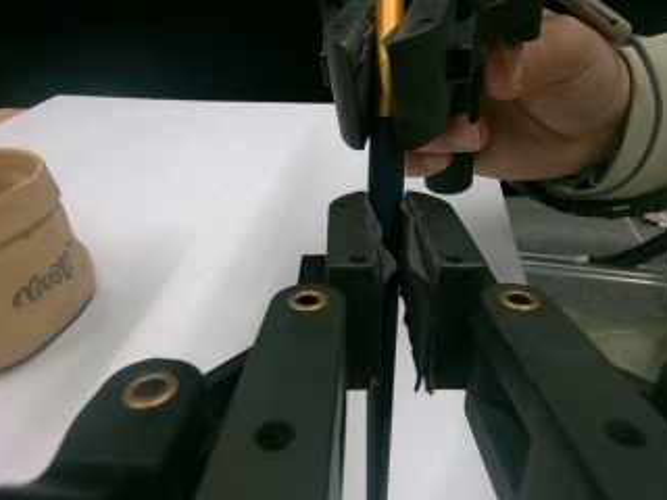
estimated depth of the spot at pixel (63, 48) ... 106 centimetres
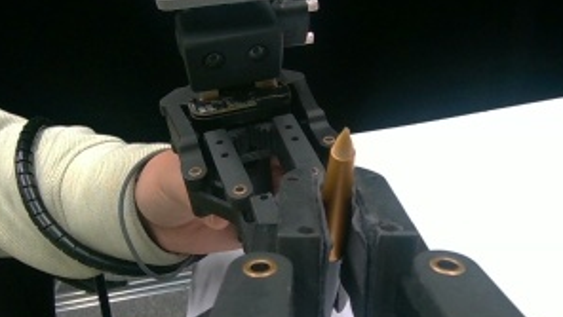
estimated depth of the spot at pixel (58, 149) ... 37 centimetres
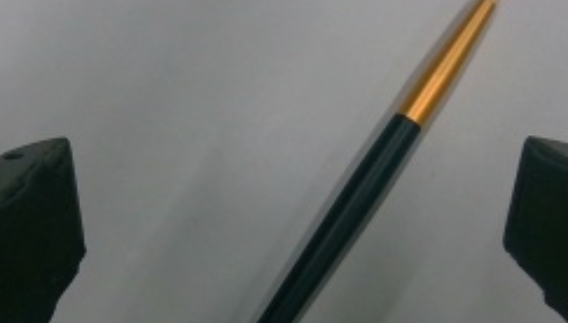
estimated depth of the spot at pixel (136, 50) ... 13 centimetres
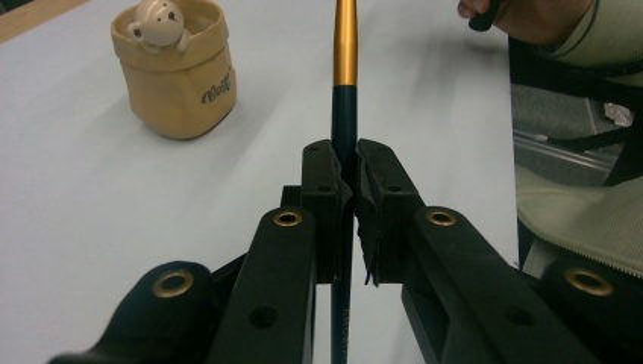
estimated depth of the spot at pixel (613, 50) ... 32 centimetres
